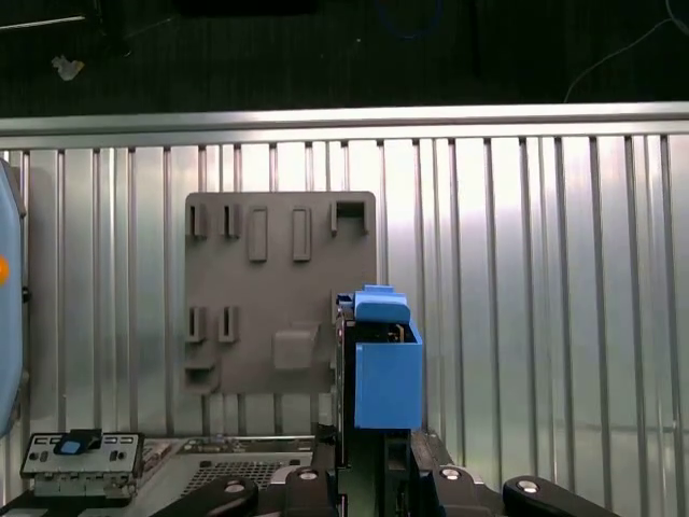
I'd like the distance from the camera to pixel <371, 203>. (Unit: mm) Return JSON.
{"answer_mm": 461}
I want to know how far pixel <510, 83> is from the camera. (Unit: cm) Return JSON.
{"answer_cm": 129.1}
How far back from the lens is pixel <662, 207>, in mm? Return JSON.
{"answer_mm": 472}
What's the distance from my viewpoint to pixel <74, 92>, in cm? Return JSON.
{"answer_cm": 128.2}
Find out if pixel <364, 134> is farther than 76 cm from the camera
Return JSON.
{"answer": false}
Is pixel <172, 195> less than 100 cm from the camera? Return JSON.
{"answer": true}
